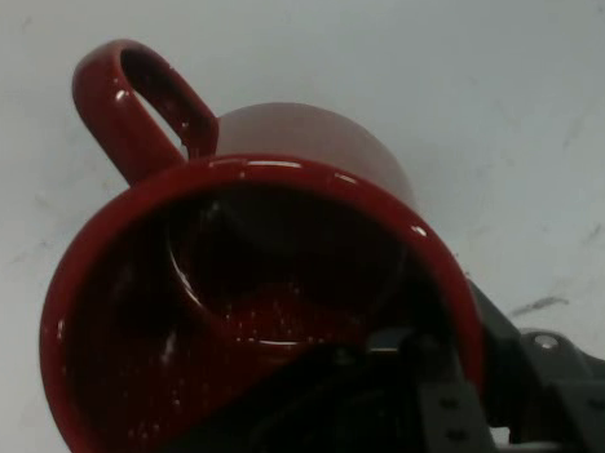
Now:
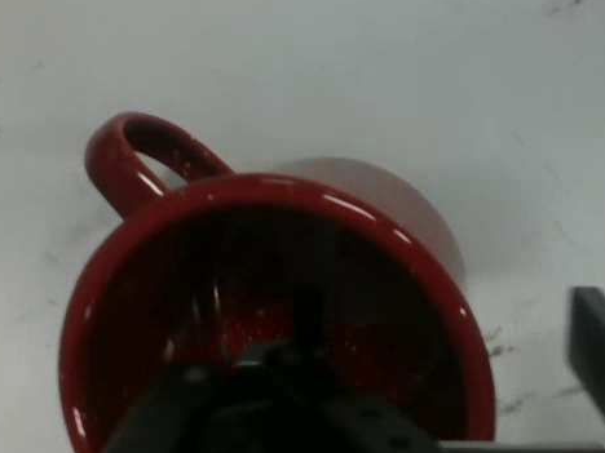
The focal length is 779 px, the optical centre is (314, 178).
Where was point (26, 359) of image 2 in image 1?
[22, 299]
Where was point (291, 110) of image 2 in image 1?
[263, 58]
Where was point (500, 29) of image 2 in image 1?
out of view
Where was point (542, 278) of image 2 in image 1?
[495, 208]
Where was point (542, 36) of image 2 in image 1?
out of view
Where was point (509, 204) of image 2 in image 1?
[464, 140]
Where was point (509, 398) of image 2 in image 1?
hidden
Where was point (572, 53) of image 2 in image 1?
out of view
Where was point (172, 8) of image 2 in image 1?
out of view
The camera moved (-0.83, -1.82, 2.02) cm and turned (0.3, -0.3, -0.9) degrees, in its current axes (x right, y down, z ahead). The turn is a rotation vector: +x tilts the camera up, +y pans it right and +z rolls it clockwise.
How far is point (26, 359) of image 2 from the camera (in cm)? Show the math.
Same point in image 1: (22, 299)
Lens distortion: small
Corrected for the turn = (22, 299) rotated by (-0.3, 0.3, 0.9) degrees = (25, 298)
Disparity in y = 298 - 359 = -61 px
Pixels from centre = 298 - 178 = 120 px
Depth = (focal length * move down - pixels from centre * move ahead) / disparity = (779 * (-1.82) - 120 * 2.02) / (-61) = (-1417.78 - 242.4) / (-61) = -1660.18 / (-61) = 27.2 cm
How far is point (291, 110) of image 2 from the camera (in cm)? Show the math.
Same point in image 1: (263, 58)
Lens distortion: small
Corrected for the turn = (263, 58) rotated by (-0.3, 0.3, 0.9) degrees = (269, 61)
Disparity in y = 61 - 110 = -49 px
Pixels from centre = 61 - 178 = -117 px
Depth = (focal length * move down - pixels from centre * move ahead) / disparity = (779 * (-1.82) - (-117) * 2.02) / (-49) = (-1417.78 - (-236.34)) / (-49) = -1181.44 / (-49) = 24.1 cm
